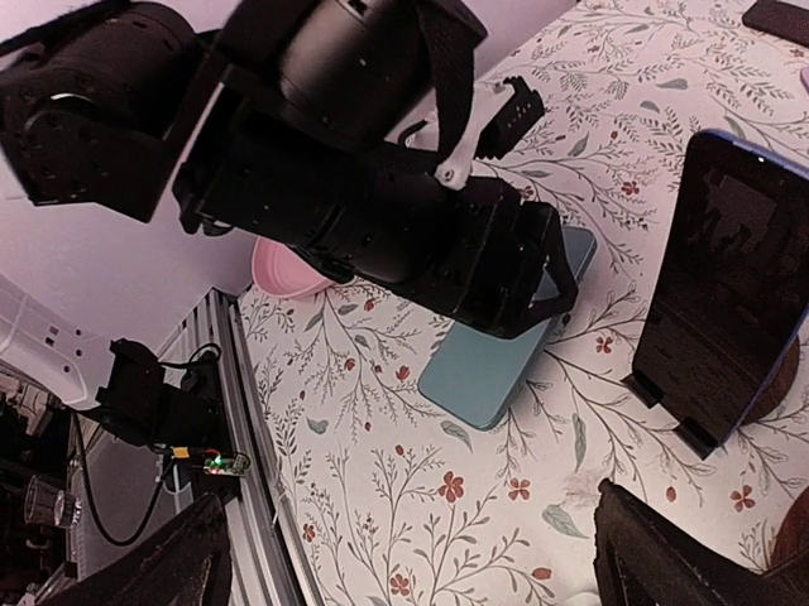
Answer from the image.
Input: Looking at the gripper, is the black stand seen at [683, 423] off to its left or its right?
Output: right
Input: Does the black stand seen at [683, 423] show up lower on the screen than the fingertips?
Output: no
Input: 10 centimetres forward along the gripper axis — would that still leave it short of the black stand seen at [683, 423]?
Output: no
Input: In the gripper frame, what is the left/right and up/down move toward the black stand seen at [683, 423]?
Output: right 14.7 centimetres / down 5.4 centimetres
